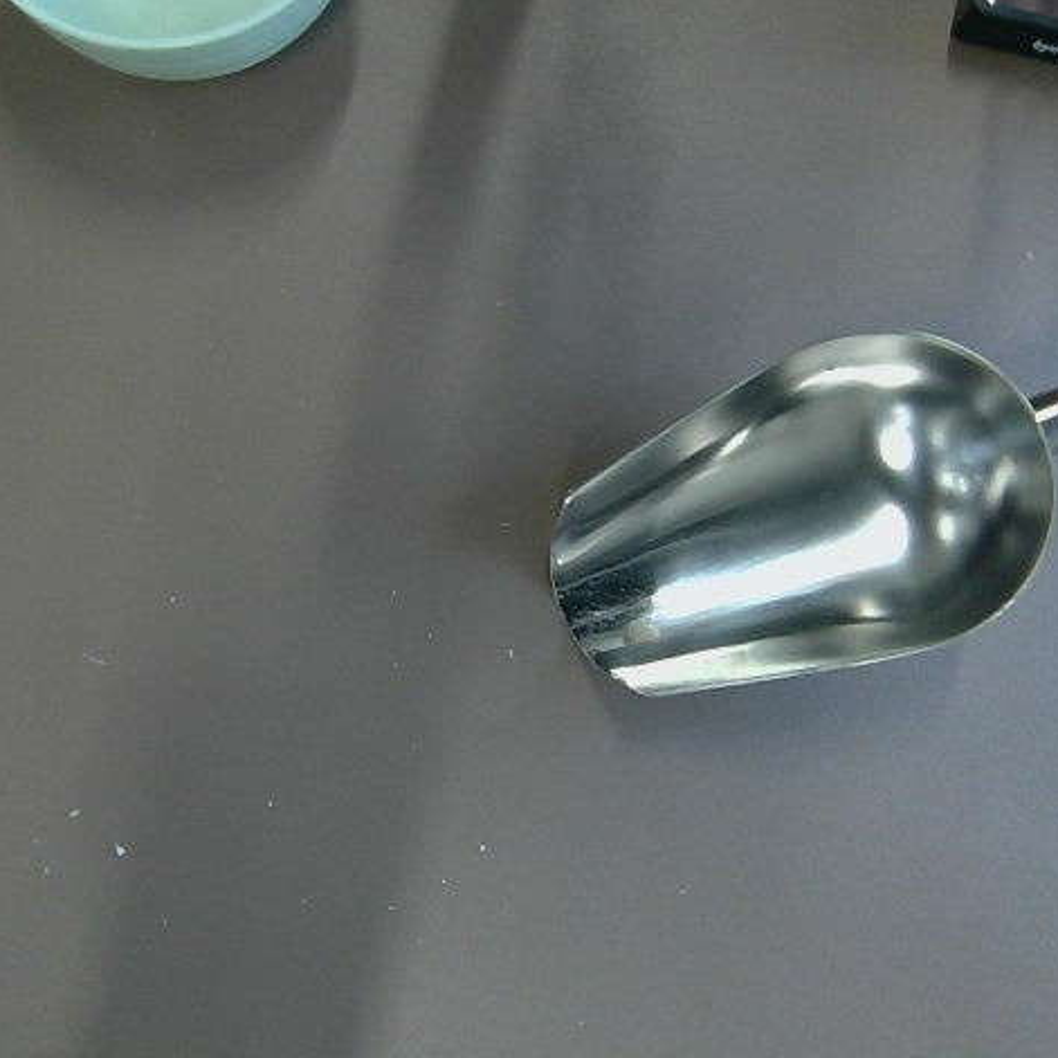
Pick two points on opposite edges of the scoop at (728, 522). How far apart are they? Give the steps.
Real size ≈ 15.3 cm
Opposite edges: (550, 553), (1053, 467)
Size in the image = √((1053 - 550)² + (553 - 467)²) = 510 px
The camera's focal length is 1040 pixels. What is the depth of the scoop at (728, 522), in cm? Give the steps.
Distance = focal length · real size / size in the image = 1040 · 15.3 / 510 = 31.2 cm
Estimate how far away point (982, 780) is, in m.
0.334
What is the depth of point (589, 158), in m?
0.368
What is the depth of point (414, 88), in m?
0.373
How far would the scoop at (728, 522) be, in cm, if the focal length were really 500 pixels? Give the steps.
Distance = focal length · real size / size in the image = 500 · 15.3 / 510 = 15.0 cm
